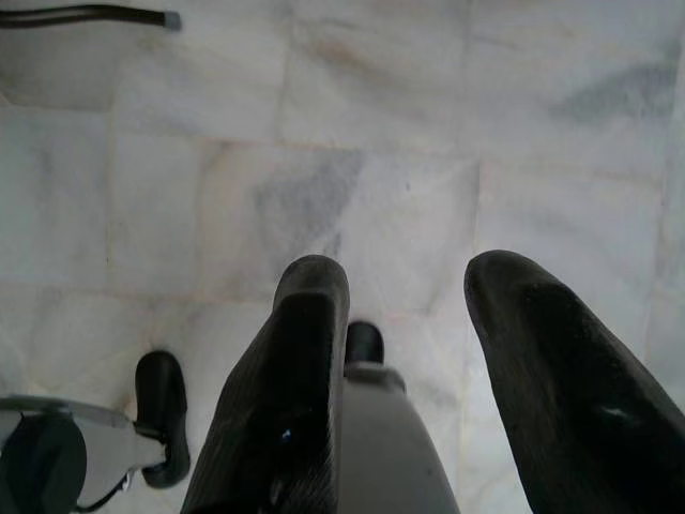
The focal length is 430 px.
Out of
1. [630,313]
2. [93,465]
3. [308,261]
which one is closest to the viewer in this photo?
[308,261]

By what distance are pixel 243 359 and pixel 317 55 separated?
682 mm

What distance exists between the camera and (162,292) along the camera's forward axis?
660mm

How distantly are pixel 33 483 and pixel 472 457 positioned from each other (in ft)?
1.782

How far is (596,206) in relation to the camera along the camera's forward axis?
652 millimetres

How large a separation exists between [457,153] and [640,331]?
1.251 feet

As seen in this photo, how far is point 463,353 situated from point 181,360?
42.6cm

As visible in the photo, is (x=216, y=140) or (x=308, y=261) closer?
(x=308, y=261)

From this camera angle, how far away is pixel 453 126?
0.662 metres

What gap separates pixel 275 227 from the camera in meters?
0.662

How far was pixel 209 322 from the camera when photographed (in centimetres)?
65.5

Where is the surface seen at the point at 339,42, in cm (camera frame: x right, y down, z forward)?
(-0.9, -32.8, 67.6)

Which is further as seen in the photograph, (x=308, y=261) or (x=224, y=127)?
(x=224, y=127)

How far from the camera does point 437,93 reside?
2.184ft

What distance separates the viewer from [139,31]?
68.9cm

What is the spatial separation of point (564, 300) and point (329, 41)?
696mm

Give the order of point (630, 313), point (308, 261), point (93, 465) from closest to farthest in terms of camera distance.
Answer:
point (308, 261)
point (93, 465)
point (630, 313)

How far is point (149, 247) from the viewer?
665 millimetres

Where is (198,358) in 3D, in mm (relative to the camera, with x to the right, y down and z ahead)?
(-223, 161, 652)

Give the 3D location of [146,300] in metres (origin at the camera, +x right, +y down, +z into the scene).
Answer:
(-0.306, 0.075, 0.660)

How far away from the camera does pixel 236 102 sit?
675 mm

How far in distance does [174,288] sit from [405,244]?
0.358 m
